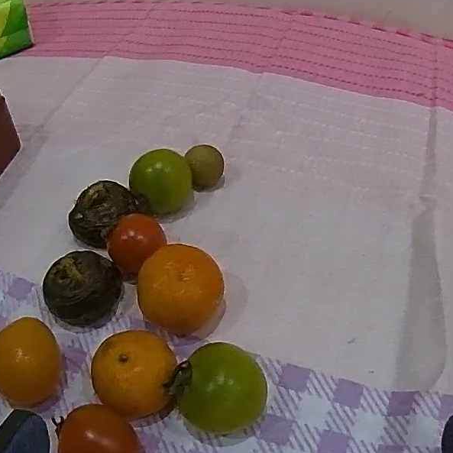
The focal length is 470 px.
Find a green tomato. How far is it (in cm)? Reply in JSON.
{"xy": [222, 387], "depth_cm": 17.5}
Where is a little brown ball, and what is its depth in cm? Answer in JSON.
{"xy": [205, 167], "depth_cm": 26.9}
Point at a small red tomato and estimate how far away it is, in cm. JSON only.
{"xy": [136, 241], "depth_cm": 22.6}
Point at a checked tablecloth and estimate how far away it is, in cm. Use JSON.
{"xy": [401, 231], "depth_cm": 25.9}
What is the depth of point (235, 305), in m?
0.23
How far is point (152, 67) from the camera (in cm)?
37.7
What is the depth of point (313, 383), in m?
0.21
